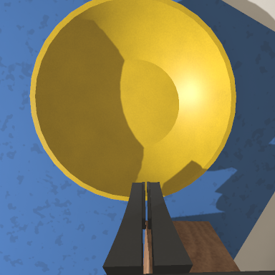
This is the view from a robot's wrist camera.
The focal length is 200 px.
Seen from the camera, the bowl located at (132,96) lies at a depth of 146 millimetres.
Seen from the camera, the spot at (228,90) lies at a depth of 118 millimetres.
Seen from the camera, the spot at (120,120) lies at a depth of 149 millimetres.
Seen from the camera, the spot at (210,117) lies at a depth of 132 millimetres.
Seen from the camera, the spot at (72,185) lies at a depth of 161 millimetres.
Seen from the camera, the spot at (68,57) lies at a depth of 126 millimetres.
